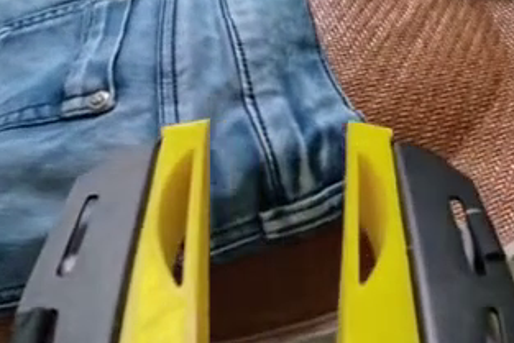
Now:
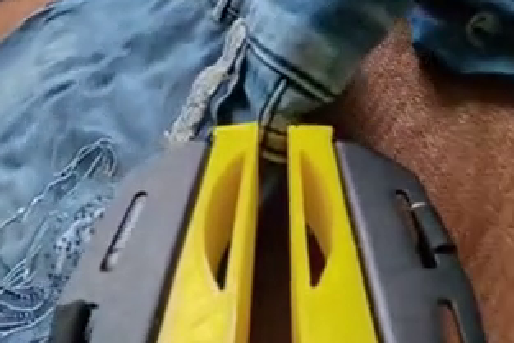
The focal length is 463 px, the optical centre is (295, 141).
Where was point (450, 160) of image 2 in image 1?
[459, 27]
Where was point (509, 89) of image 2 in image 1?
out of view
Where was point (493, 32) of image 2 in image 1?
out of view
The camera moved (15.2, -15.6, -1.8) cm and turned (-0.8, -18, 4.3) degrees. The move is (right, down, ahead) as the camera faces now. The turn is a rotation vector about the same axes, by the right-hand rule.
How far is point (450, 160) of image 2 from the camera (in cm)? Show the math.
Match in image 1: (459, 27)
Lens distortion: too large to triangulate
Estimated depth: about 39.2 cm
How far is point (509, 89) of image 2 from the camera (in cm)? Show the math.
Match in image 1: out of view, so can't triangulate
Estimated depth: about 39.7 cm
